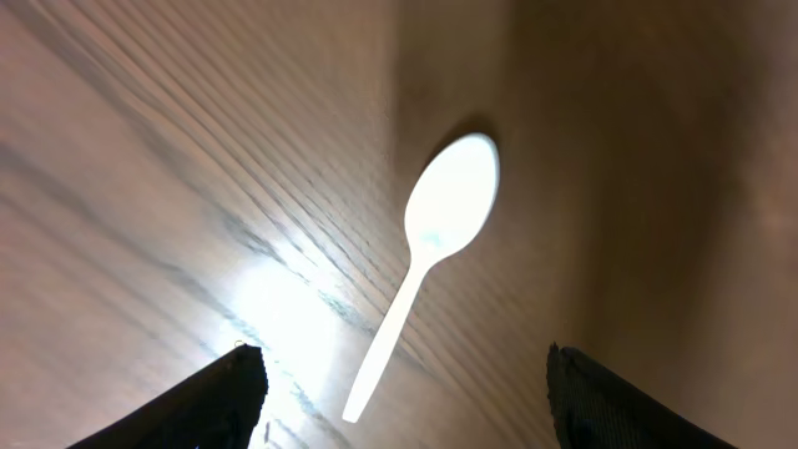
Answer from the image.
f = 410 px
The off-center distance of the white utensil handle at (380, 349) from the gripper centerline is 1 cm left.
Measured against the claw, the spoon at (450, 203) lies right.
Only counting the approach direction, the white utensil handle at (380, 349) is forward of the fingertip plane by 9 cm.
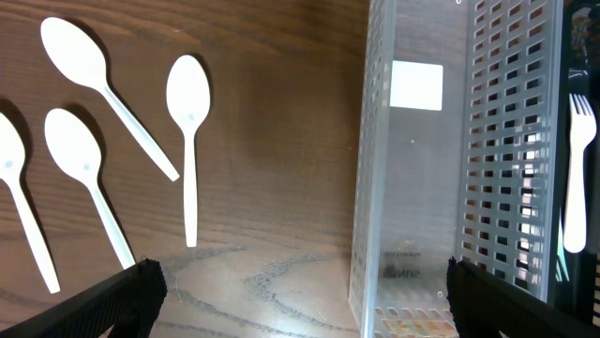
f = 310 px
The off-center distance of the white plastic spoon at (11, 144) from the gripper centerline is 25 cm left.
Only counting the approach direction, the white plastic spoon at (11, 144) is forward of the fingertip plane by 17 cm.
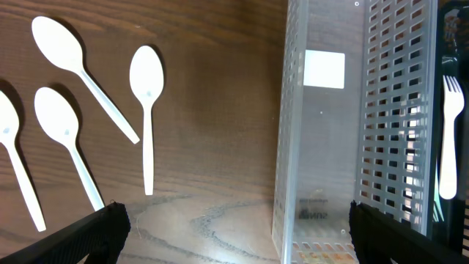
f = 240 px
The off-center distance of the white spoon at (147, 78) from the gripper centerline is 10 cm left.
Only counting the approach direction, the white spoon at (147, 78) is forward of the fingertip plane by 20 cm.
